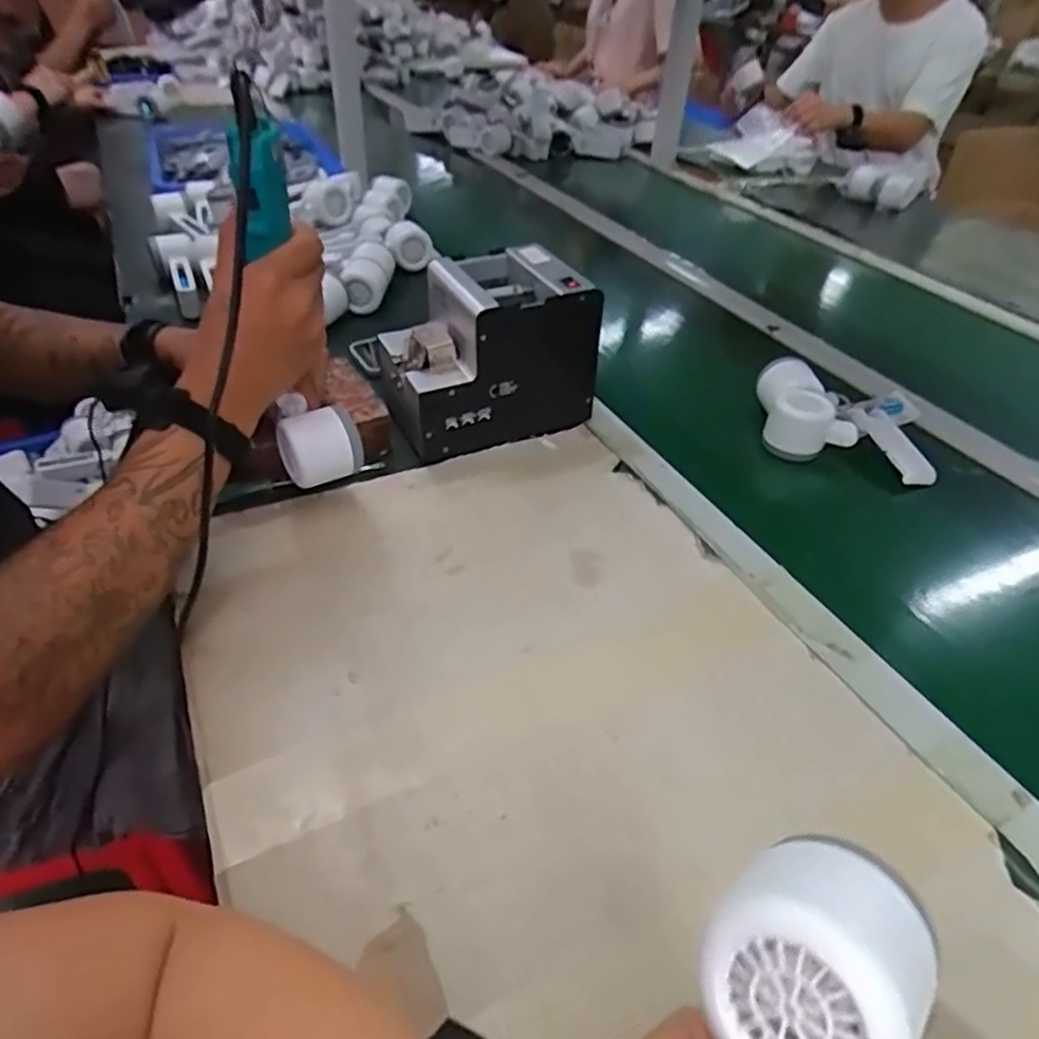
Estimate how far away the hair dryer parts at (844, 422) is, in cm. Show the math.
Edge pixels: (762, 434), (937, 473)
True size ≈ 18.4 cm
Size in pixels = √((937 − 762)² + (473 − 434)²) = 179 px
Focal length ≈ 700 px
Distance = focal length × true size ÷ size in pixels = 700 × 18.4 ÷ 179 = 72.0 cm
